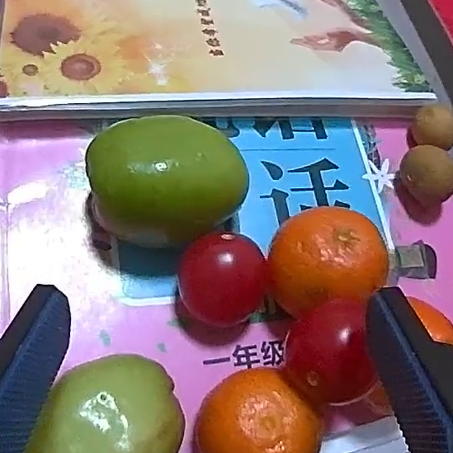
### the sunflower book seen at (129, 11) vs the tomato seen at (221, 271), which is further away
The sunflower book

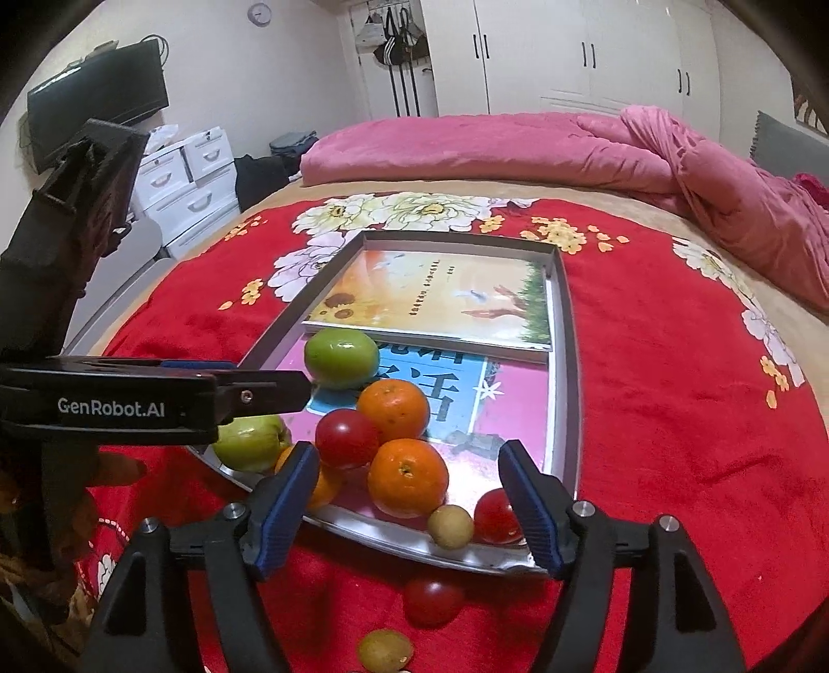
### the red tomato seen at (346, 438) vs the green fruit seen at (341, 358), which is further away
The green fruit

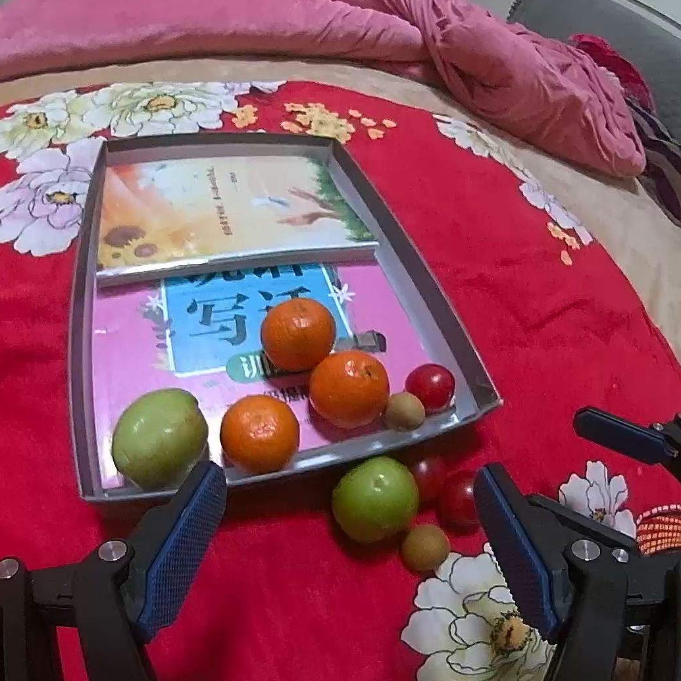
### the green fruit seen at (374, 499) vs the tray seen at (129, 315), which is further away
The tray

